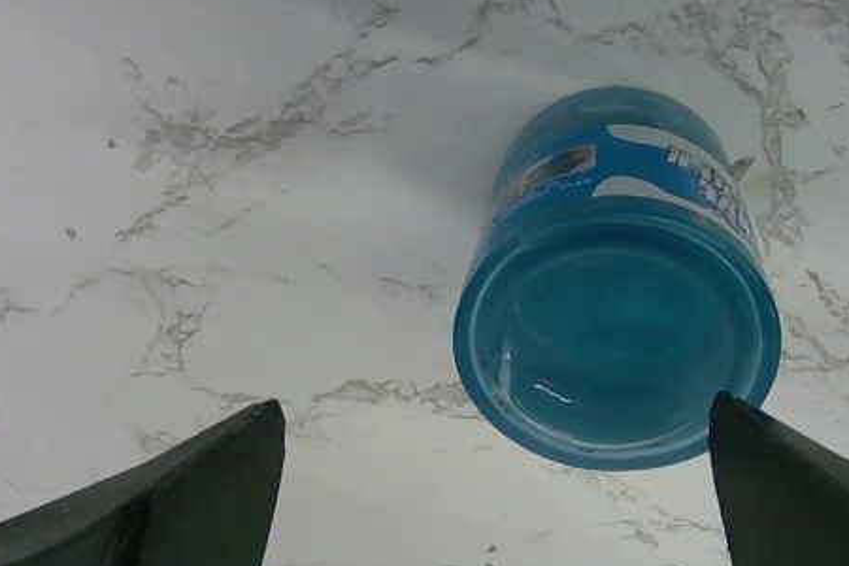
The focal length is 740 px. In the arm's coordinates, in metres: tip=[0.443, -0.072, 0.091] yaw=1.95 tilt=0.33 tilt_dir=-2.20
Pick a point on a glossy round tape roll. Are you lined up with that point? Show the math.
Glossy round tape roll: pixel (615, 289)
Where the gripper would land: (498, 398)
Offset right in the image ~ 0.022 m
Offset up in the image ~ 0.027 m
Image right, in the arm's axes = (cos(yaw), sin(yaw)) = (cos(1.95), sin(1.95)) = (-0.370, 0.929)
Image up, in the arm's axes = (-sin(yaw), cos(yaw)) = (-0.929, -0.370)
Move = offset right * image right + offset up * image up = 0.022 * (-0.370, 0.929) + 0.027 * (-0.929, -0.370) = (-0.033, 0.010) m
New position = tip + move = (0.443, -0.072) + (-0.033, 0.010) = (0.410, -0.062) m
Length of the move = sqrt((-0.033)**2 + 0.010**2) = 0.034 m
Lined up (within 0.02 m)? 0.034 >= 0.02, so no
